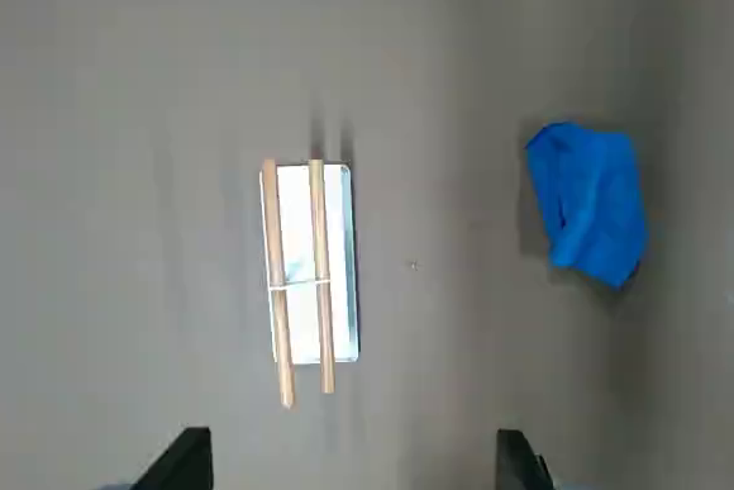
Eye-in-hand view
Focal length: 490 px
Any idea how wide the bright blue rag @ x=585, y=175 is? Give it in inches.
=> Close to 4.6 in.
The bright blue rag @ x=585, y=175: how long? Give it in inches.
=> About 7.3 in, I think.
